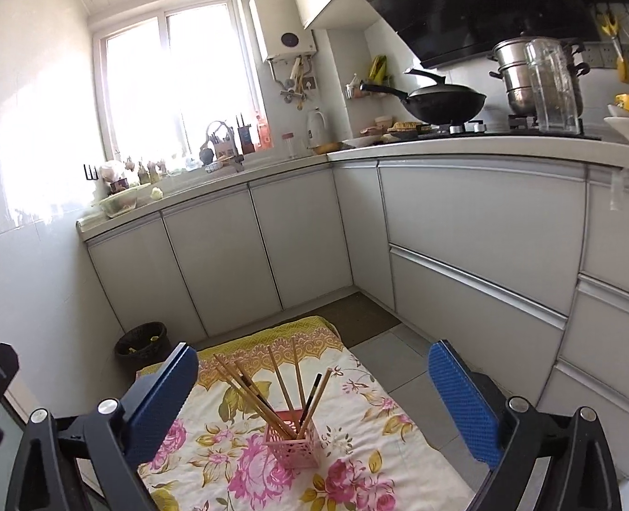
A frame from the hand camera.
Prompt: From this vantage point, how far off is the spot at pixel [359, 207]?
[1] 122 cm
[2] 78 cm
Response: [1] 122 cm

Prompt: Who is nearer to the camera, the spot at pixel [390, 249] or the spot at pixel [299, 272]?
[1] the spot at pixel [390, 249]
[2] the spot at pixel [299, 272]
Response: [1] the spot at pixel [390, 249]

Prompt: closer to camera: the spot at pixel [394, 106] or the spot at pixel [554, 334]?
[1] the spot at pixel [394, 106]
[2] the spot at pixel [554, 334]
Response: [2] the spot at pixel [554, 334]

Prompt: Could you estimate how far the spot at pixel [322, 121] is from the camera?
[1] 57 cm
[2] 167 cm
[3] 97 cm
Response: [2] 167 cm

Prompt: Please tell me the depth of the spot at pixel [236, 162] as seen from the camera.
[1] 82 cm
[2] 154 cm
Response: [2] 154 cm

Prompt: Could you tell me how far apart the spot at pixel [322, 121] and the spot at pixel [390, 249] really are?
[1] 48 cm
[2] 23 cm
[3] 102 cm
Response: [3] 102 cm

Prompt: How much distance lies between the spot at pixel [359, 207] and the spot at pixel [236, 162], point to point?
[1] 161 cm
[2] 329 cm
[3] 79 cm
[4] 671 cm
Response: [3] 79 cm

